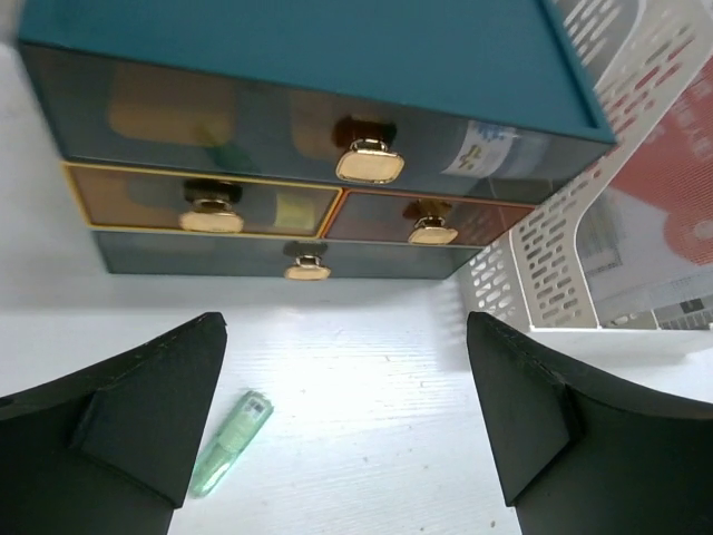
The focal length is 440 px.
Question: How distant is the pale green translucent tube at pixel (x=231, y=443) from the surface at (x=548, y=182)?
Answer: 30.7 cm.

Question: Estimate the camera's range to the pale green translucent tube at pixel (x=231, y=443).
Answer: 33.3 cm.

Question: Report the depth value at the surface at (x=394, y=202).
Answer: 31.6 cm.

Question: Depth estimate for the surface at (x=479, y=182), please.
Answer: 30.5 cm.

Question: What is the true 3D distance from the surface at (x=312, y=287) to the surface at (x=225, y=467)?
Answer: 17.4 cm.

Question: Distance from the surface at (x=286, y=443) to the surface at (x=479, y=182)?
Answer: 25.5 cm.

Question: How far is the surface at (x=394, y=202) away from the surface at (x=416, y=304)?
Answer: 16.7 cm.

